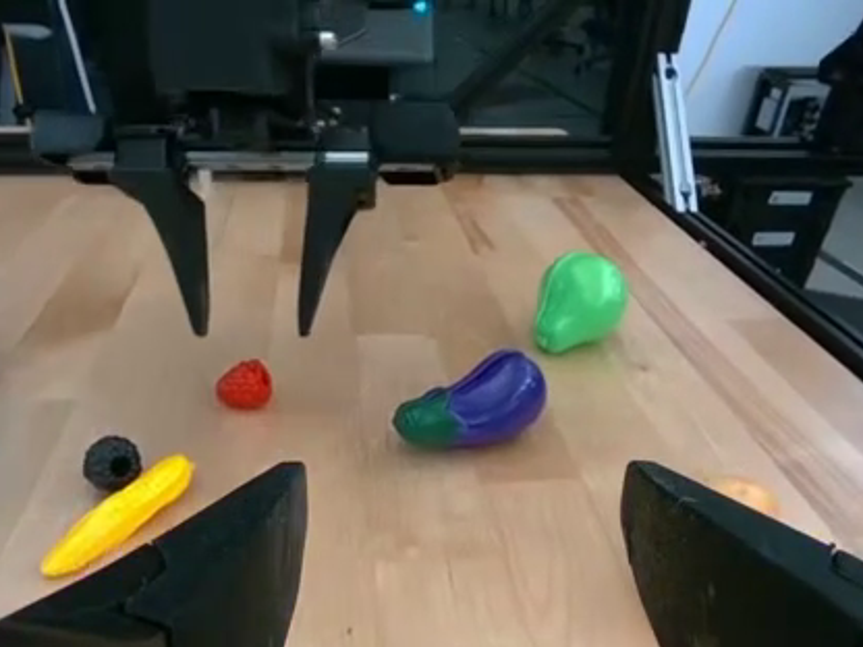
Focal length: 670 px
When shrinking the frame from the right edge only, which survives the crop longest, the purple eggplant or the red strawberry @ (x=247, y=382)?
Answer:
the red strawberry
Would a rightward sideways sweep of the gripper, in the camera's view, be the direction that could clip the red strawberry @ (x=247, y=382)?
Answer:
no
